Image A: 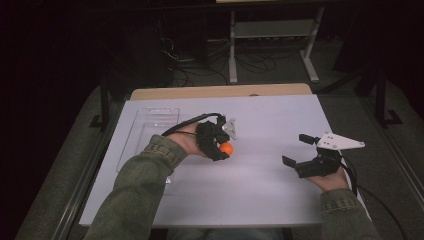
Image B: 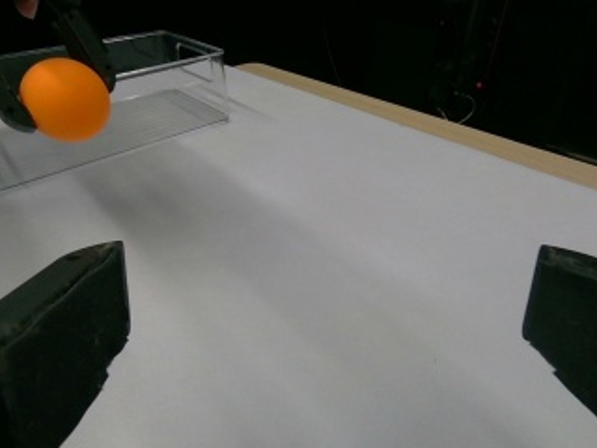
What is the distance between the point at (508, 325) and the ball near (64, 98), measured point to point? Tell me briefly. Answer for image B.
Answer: About 10.2in, straight-line.
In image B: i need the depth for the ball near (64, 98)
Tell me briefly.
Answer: Roughly 7.3in from the viewpoint.
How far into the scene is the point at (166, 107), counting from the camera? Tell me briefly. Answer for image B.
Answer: Around 20.1in.
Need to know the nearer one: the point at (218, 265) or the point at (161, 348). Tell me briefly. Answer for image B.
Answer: The point at (161, 348), it seems.
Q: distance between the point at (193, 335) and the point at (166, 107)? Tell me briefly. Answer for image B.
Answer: The distance is about 14.6in.
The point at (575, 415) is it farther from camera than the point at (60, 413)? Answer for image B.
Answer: Yes.
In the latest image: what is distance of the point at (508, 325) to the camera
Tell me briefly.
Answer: Looks like 9.0in.
